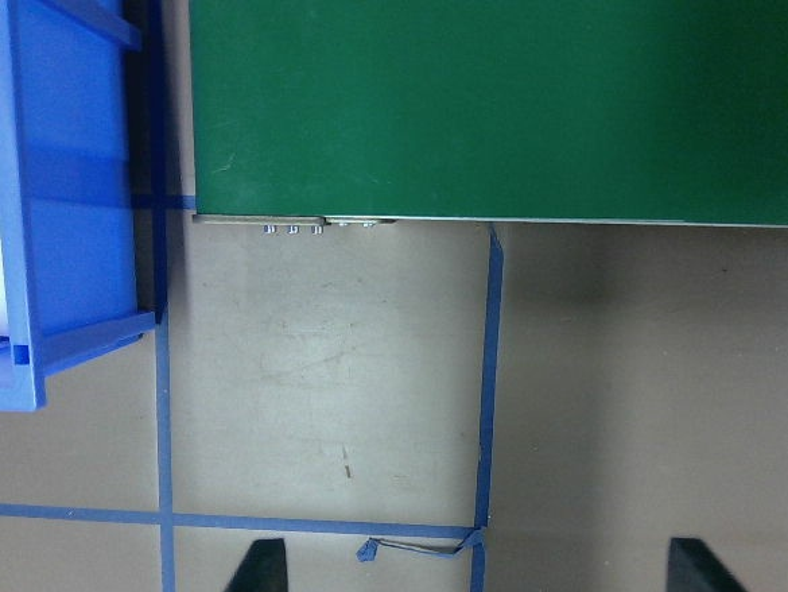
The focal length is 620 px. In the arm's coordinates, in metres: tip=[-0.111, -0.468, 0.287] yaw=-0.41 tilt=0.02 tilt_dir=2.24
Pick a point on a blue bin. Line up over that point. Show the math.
Blue bin: pixel (68, 243)
Going straight down, the gripper lands at: (460, 362)
Offset right in the image ≈ -0.227 m
Offset up in the image ≈ 0.089 m
Image right, in the arm's axes = (cos(yaw), sin(yaw)) = (cos(-0.41), sin(-0.41)) = (0.917, -0.399)
Image up, in the arm's axes = (-sin(yaw), cos(yaw)) = (0.399, 0.917)
Move = offset right × image right + offset up × image up = -0.227 × (0.917, -0.399) + 0.089 × (0.399, 0.917) = (-0.173, 0.172) m
New position = tip + move = (-0.111, -0.468) + (-0.173, 0.172) = (-0.284, -0.296) m
Length of the move = √((-0.173)² + 0.172²) = 0.244 m
Lined up to begin with (within 0.02 m)? 0.244 ≥ 0.02, so no
